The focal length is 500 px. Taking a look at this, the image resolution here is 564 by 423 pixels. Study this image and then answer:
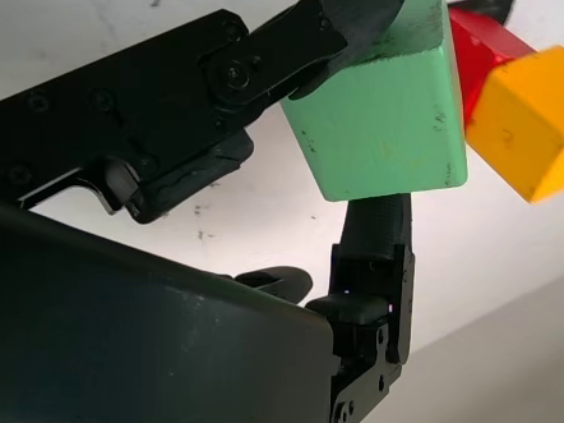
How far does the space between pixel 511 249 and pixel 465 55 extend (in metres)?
0.426

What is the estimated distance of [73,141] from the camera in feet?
0.249

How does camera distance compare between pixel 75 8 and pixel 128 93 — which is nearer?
pixel 128 93

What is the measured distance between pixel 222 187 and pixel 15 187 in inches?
8.02

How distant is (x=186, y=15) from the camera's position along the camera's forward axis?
19.0 cm

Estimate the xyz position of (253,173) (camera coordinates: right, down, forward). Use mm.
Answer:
(-16, -21, 279)

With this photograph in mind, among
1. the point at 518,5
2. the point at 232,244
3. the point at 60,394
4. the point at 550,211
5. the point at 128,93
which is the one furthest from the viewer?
the point at 550,211

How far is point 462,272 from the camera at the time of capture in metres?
0.575

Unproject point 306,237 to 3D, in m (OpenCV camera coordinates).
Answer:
(0.018, 0.018, 0.357)

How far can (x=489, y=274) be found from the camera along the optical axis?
2.058 ft

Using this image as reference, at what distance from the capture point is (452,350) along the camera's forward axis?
762mm

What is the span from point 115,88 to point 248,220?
23.2 cm

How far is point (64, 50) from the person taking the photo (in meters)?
0.180

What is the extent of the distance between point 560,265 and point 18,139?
0.839 meters

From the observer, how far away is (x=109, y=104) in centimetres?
7.8

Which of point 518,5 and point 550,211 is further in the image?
point 550,211

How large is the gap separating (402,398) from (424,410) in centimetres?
3.4

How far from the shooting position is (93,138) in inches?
3.03

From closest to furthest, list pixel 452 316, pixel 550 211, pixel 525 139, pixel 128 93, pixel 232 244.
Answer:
pixel 128 93 → pixel 525 139 → pixel 232 244 → pixel 550 211 → pixel 452 316

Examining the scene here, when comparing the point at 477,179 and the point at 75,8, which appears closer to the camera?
the point at 75,8

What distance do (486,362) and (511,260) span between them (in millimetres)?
207

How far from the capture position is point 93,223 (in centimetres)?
24.2

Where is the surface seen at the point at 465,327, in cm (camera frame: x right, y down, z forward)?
(28.5, 18.0, 77.8)
